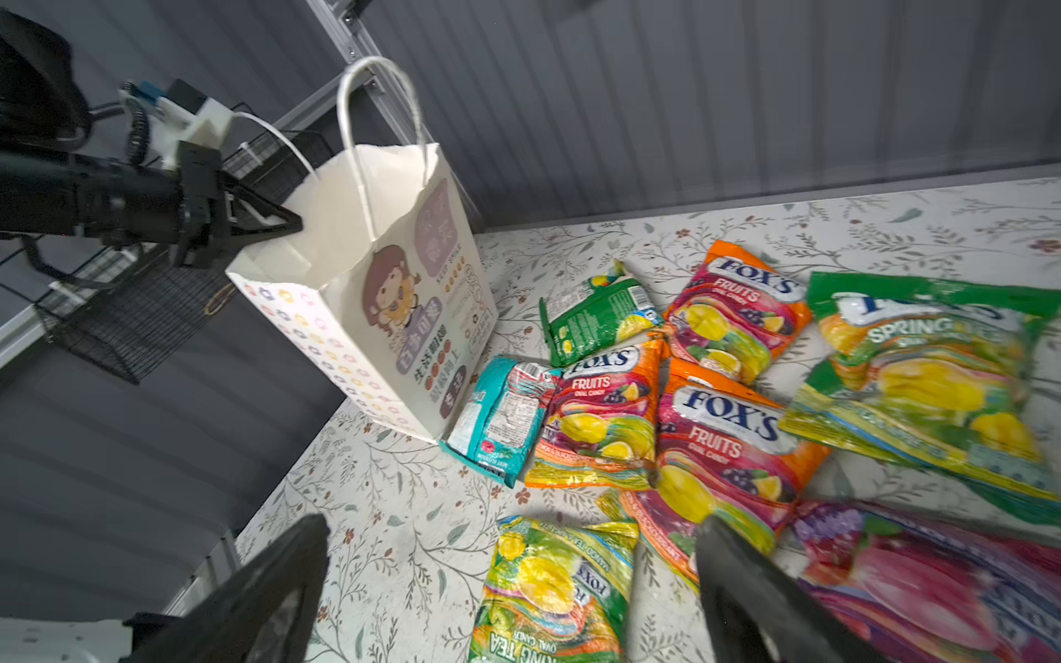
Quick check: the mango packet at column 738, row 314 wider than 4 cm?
yes
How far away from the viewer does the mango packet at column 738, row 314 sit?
35.7 cm
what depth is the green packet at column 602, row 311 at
45.6 cm
